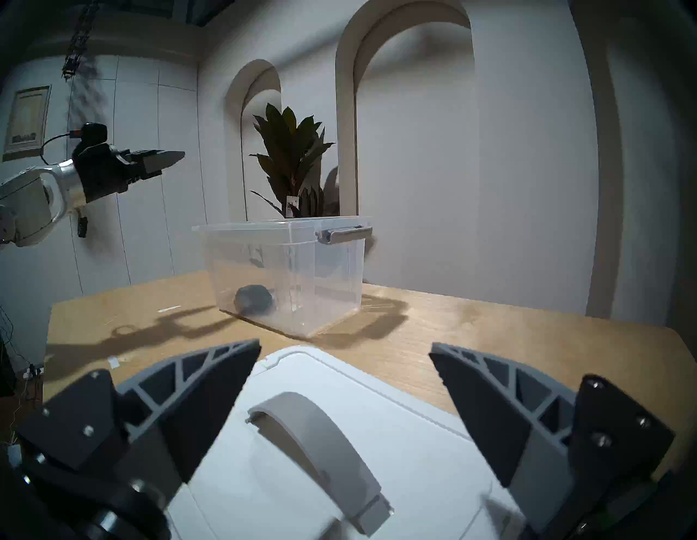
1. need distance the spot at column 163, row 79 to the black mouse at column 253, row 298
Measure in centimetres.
290.0 cm
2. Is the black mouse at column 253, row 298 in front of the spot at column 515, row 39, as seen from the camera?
yes
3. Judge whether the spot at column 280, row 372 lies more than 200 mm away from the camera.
yes
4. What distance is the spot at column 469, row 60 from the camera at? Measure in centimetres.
121.8 cm
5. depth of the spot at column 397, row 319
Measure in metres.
0.422 m
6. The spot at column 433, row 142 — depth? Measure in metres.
1.429 m
